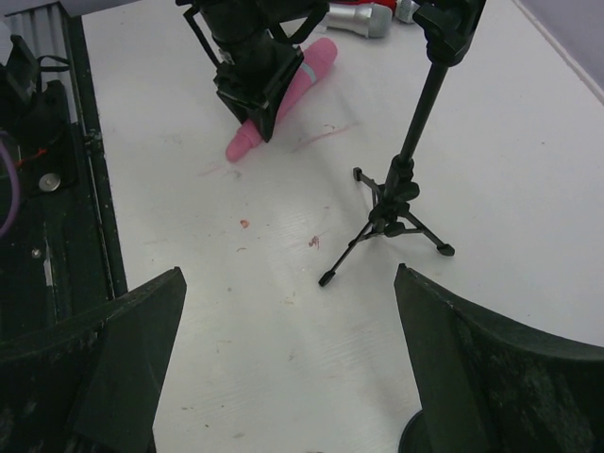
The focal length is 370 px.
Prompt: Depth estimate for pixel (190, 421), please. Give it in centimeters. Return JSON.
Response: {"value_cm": 38.8}

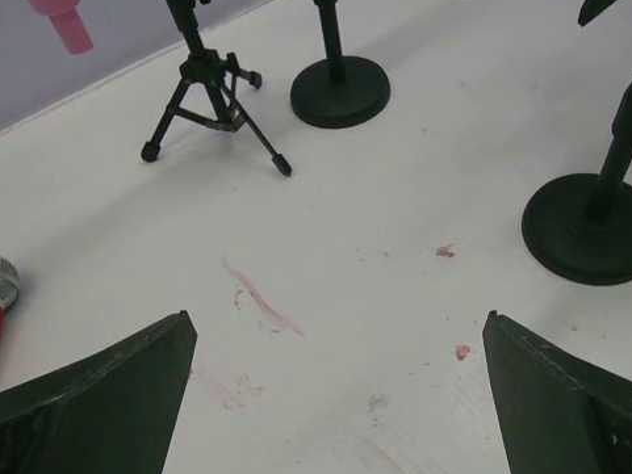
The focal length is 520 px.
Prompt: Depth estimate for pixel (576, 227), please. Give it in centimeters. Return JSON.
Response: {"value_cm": 40.3}

